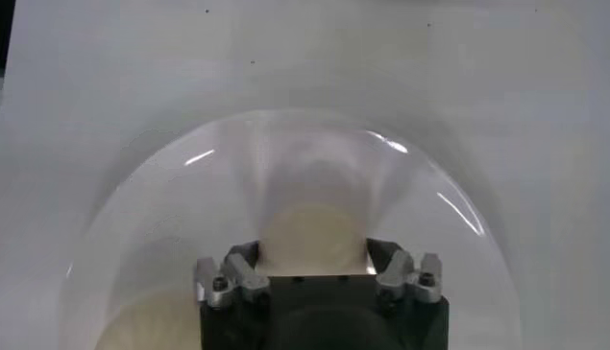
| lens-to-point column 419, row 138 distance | 262 mm |
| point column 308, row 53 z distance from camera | 270 mm |
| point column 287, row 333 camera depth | 125 mm |
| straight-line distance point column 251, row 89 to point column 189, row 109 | 53 mm |
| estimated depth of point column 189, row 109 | 261 mm |
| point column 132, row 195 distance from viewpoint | 225 mm |
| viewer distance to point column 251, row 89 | 265 mm |
